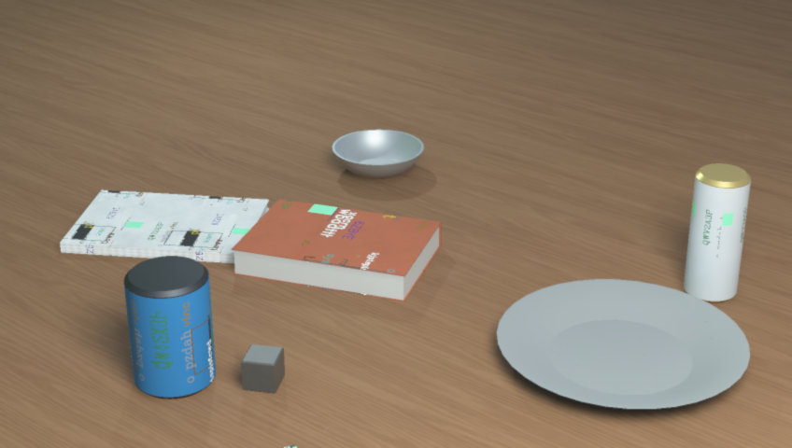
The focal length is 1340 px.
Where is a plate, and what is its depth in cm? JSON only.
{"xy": [623, 343], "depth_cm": 127.2}
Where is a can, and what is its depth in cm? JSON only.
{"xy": [170, 327], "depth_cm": 115.9}
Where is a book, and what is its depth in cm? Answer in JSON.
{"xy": [338, 249], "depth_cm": 139.2}
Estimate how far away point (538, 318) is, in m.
1.298
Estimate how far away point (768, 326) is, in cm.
131.0
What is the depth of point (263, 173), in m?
1.641
